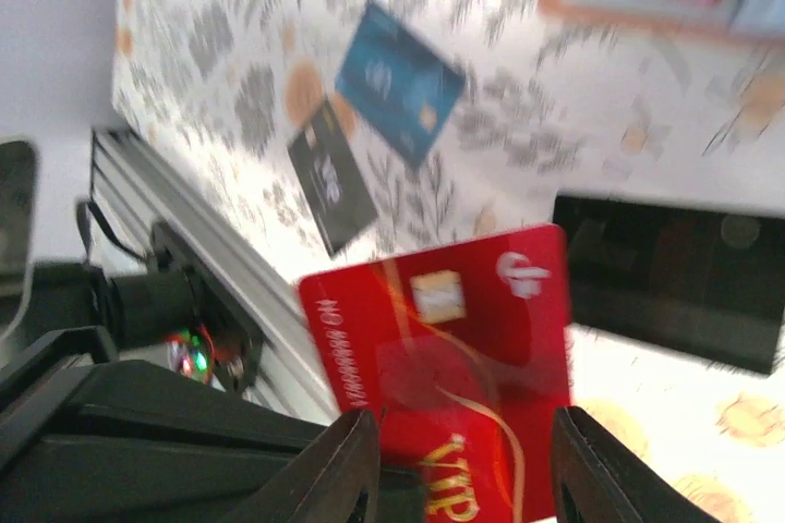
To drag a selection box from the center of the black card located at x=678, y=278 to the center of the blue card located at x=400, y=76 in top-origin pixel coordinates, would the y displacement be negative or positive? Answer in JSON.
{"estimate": "negative"}
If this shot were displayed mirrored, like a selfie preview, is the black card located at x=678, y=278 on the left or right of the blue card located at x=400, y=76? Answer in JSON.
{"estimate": "left"}
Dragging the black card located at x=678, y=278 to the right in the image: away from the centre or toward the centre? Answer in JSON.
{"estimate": "away from the centre"}
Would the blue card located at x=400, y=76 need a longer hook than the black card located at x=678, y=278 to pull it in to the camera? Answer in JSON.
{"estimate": "yes"}
